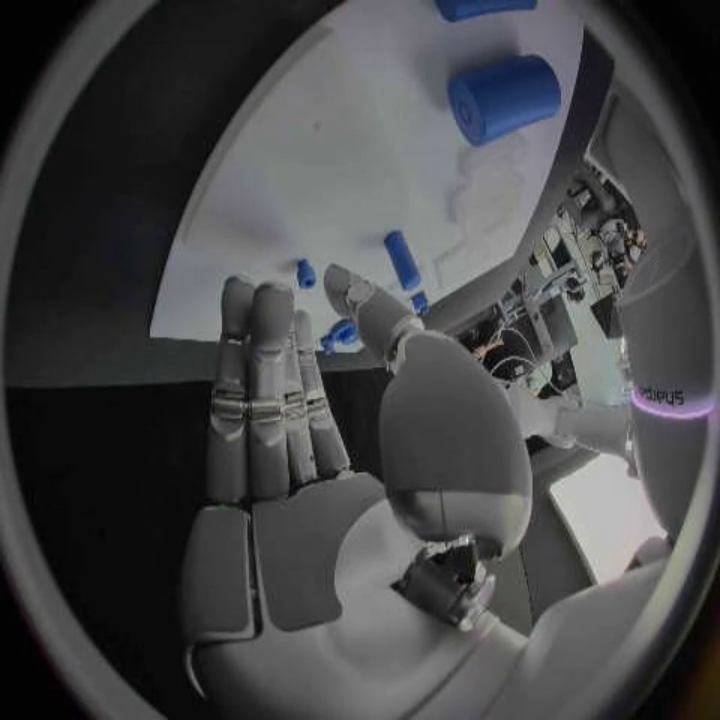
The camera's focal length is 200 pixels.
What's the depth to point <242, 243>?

4.2in.

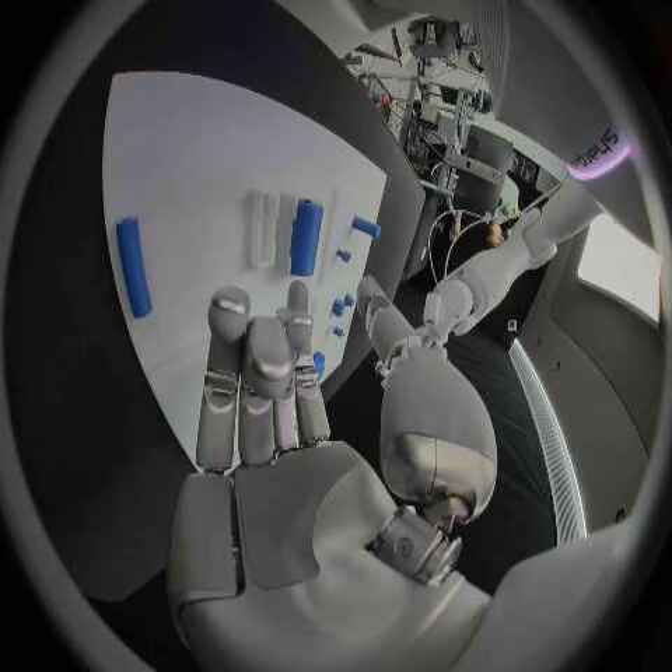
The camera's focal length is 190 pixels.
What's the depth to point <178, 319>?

4.9in.

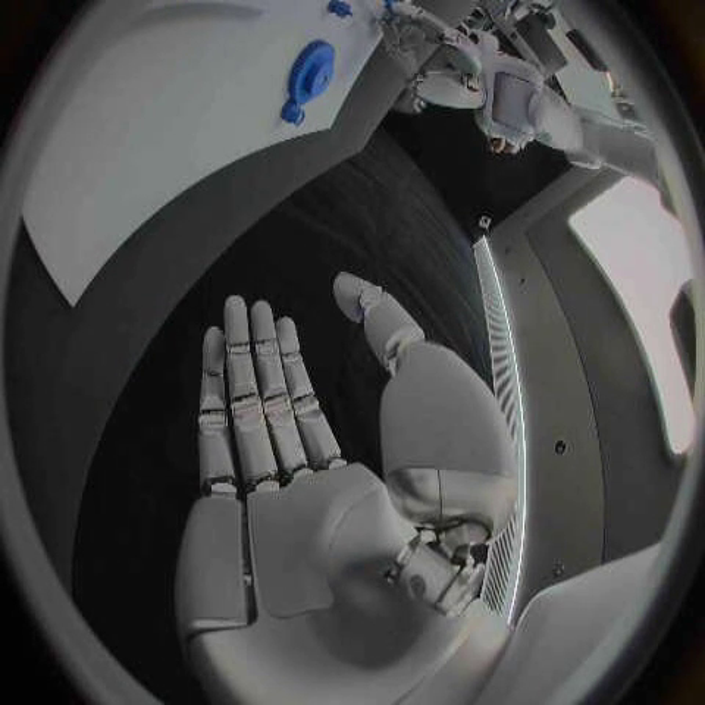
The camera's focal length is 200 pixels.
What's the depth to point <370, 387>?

26.3in.

